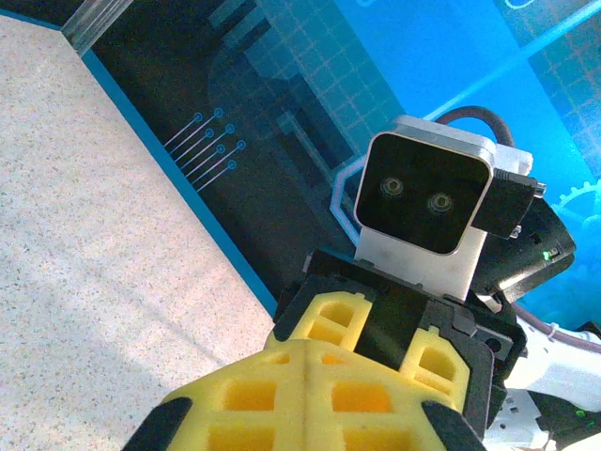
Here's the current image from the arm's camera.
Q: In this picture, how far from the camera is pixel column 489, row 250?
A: 201 mm.
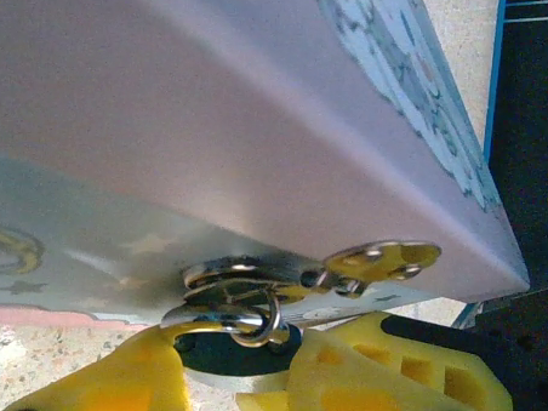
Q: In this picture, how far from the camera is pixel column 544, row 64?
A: 583 mm.
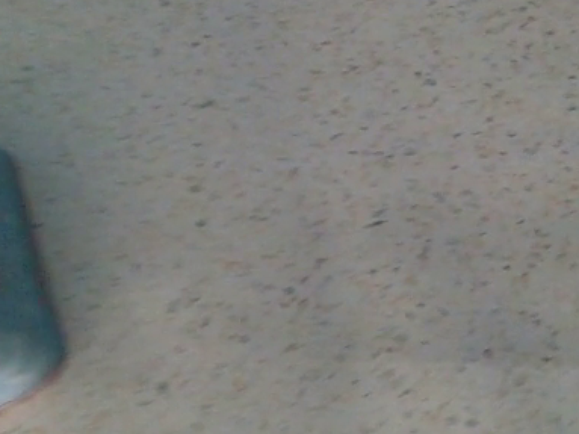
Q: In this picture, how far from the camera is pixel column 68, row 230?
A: 271 mm.
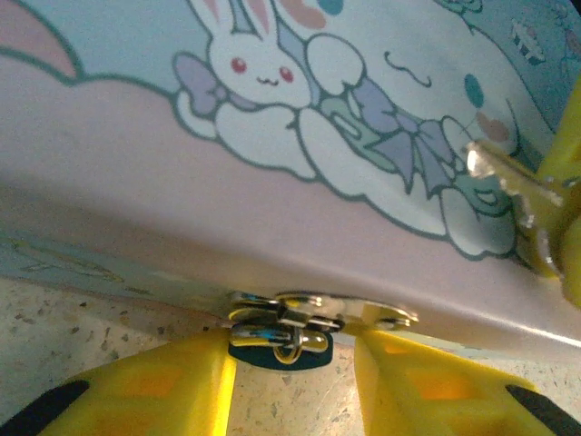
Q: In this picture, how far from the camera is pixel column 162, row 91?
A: 41 mm.
